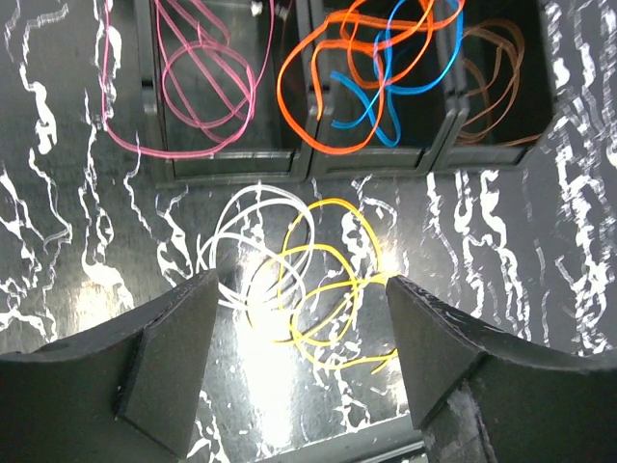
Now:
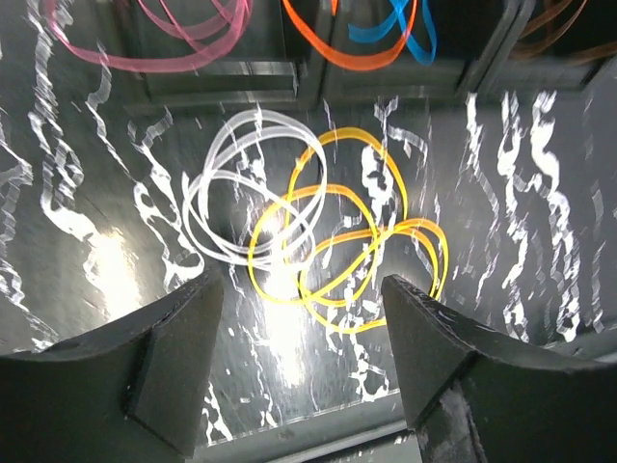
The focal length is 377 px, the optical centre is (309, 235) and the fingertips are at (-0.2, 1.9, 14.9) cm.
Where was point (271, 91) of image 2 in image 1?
[270, 172]
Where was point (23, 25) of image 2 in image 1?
[80, 122]
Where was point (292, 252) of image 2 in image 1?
[284, 299]
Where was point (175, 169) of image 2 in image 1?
[191, 231]
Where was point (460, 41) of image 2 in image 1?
[417, 131]
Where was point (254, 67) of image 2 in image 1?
[257, 154]
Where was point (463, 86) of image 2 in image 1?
[421, 163]
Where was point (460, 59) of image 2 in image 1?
[418, 144]
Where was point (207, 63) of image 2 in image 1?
[220, 149]
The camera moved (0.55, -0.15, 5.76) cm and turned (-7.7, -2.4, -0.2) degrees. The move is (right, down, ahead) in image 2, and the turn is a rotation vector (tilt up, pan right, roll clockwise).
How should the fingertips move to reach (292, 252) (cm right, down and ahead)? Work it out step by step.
In image 1: (284, 299)
Lens distortion: small
Without the rotation = (284, 299) rotated by (7.7, 2.4, 0.2) degrees = (300, 248)
Parallax in x = 300 - 292 = 8 px, too small to triangulate
Estimated depth ~ 28.1 cm
Right of the camera = (x - centre x) * depth / focal length = (292 - 309) * 28.1 / 377 = -1.3 cm
Down from the camera = (y - centre y) * depth / focal length = (252 - 235) * 28.1 / 377 = 1.3 cm
From the fingertips = (right, down, depth) - fingertips = (-1.3, 1.3, 28.1) - (-0.2, 1.9, 14.9) = (-1.1, -0.6, 13.2) cm
Would closing now pinch that exact spot? no
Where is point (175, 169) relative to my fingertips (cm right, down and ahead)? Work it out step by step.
In image 1: (191, 231)
Lens distortion: small
Without the rotation = (191, 231) rotated by (7.7, 2.4, 0.2) degrees = (207, 180)
Parallax in x = 207 - 175 = 32 px
Pixels from centre = 207 - 309 = -102 px
Depth = (focal length * move right - pixels from centre * move ahead) / parallax = (377 * 0.55 - (-102) * 5.76) / 32 = (207.35 - (-587.52)) / 32 = 794.87 / 32 = 24.8 cm
Right of the camera = (x - centre x) * depth / focal length = (175 - 309) * 24.8 / 377 = -8.8 cm
Down from the camera = (y - centre y) * depth / focal length = (169 - 235) * 24.8 / 377 = -4.3 cm
From the fingertips = (right, down, depth) - fingertips = (-8.8, -4.3, 24.8) - (-0.2, 1.9, 14.9) = (-8.6, -6.2, 9.9) cm
Would closing now pinch that exact spot? no
